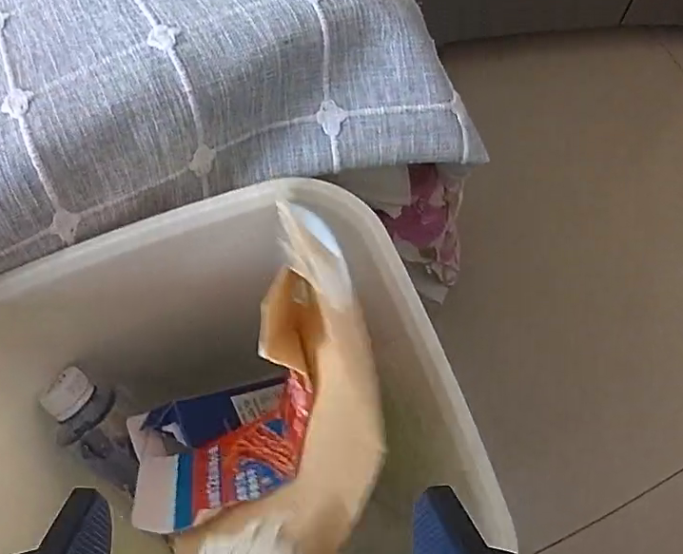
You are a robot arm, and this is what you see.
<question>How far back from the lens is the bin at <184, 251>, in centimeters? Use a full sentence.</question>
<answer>The depth of the bin at <184, 251> is 27.4 centimeters.</answer>
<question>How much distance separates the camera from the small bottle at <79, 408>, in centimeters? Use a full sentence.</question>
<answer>The small bottle at <79, 408> sits 30.8 centimeters from the camera.</answer>
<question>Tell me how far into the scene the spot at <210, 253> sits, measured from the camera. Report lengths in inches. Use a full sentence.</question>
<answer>The spot at <210, 253> lies at roughly 11.2 inches from the camera.</answer>
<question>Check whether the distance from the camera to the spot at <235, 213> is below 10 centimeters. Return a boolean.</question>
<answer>false</answer>
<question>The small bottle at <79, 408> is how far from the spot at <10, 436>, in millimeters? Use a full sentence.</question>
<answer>Between the spot at <10, 436> and the small bottle at <79, 408>, the distance is 53 millimeters.</answer>
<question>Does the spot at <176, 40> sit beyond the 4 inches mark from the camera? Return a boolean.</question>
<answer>true</answer>
